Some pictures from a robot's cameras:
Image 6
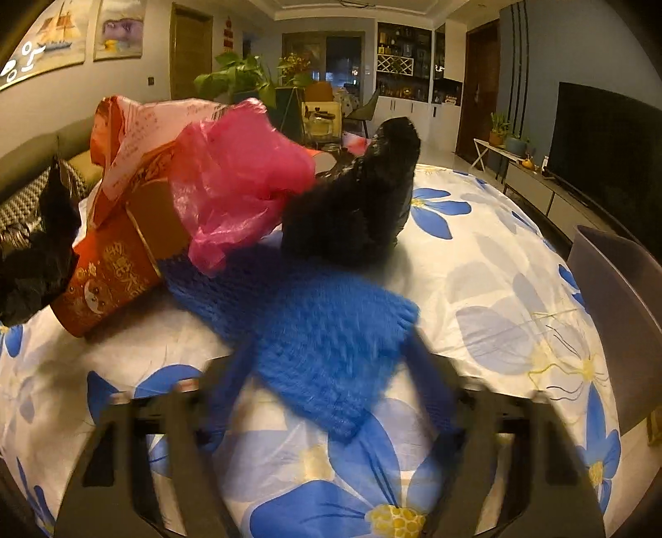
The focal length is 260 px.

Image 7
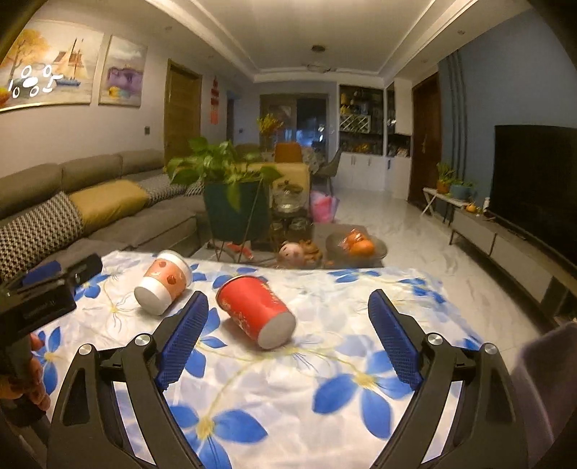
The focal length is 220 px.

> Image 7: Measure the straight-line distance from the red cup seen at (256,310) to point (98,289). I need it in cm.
28.6
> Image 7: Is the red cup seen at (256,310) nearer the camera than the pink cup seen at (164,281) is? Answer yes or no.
Yes
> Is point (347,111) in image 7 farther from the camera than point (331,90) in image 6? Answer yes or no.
Yes
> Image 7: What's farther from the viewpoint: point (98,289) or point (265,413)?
point (98,289)
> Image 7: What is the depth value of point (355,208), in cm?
309.5
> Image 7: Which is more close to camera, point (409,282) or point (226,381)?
point (226,381)
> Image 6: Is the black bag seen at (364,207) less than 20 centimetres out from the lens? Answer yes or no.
Yes
